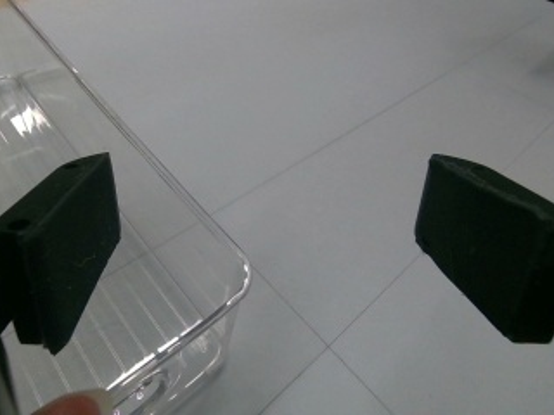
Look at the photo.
depth to the surface at (494, 291) - 8.1cm.
the surface at (194, 396)–the surface at (120, 196) distance - 11.5cm.
Distance (the surface at (494, 291), the surface at (366, 90)) - 26.5cm.
viewer distance to the surface at (194, 396) - 15.0cm.
